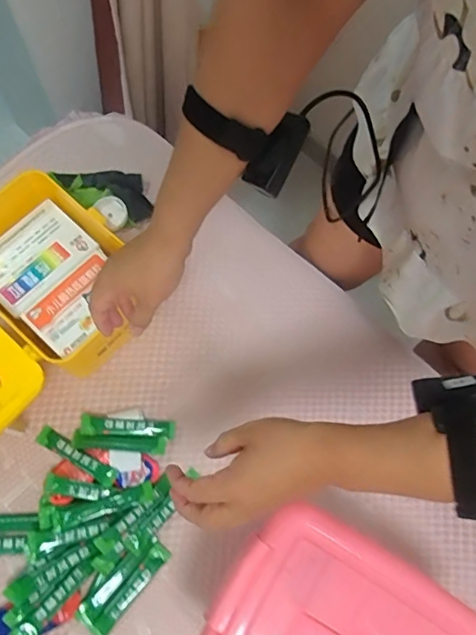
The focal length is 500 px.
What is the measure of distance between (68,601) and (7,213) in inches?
18.53

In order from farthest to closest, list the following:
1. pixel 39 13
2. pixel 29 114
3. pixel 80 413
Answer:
pixel 29 114 > pixel 39 13 > pixel 80 413

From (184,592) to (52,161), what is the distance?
2.082ft

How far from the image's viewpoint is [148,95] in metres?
0.97

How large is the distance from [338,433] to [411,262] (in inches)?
9.63

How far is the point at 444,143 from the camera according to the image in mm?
334

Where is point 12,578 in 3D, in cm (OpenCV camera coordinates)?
(-26.8, 30.9, 59.0)

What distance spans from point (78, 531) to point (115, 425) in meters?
0.13

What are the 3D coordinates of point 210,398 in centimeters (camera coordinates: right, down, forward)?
(-3.7, 11.0, 68.0)

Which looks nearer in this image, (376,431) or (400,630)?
(376,431)

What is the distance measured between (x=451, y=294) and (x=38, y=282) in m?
0.49

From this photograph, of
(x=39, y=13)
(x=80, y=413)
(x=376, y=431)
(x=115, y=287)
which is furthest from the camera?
(x=39, y=13)

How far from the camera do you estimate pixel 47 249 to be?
0.64 metres

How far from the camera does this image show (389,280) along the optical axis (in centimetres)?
56.9

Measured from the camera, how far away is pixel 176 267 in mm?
439

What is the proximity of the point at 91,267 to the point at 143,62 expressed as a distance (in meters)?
0.51

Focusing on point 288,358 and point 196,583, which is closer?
point 196,583

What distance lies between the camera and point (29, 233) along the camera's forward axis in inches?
25.58

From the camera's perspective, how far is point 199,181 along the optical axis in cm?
40.7

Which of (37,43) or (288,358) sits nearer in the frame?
(288,358)

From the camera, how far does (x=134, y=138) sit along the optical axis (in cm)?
78.7

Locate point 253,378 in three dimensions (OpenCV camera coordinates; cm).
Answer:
(2.1, 8.6, 69.5)

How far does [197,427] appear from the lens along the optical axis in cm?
66.5
